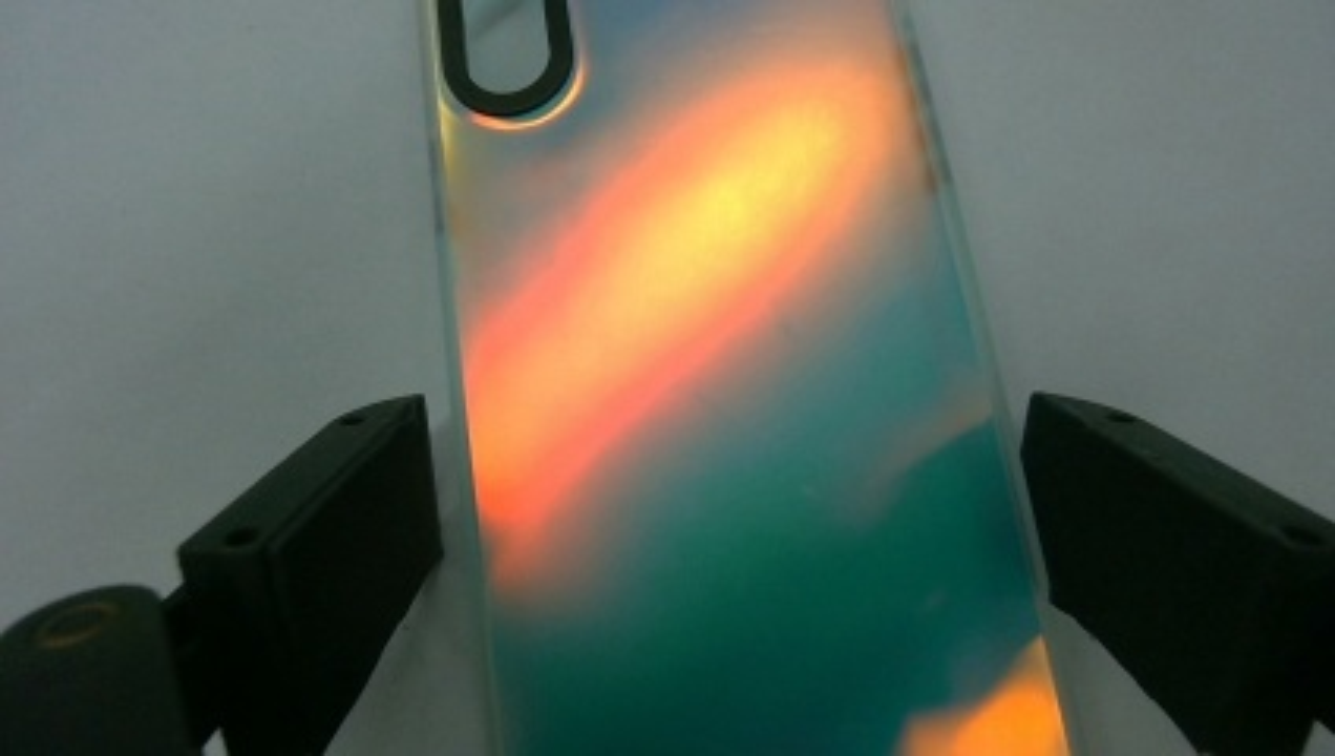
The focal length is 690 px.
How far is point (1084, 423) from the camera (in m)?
0.077
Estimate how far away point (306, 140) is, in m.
0.115
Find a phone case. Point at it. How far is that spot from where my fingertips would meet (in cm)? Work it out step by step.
Where the fingertips would meet: at (725, 424), depth ≈ 11.4 cm
Phone case: at (757, 587), depth ≈ 8.7 cm
Forward = object depth - fingertip depth = 8.7 - 11.4 = -2.7 cm
Right of the fingertips ≈ 0.2 cm
Down from the fingertips ≈ 1.9 cm
Distance = sqrt(forward^2 + right^2 + down^2) = sqrt((-2.7)^2 + 0.2^2 + 1.9^2) = 3.3 cm
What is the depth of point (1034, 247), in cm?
10.9
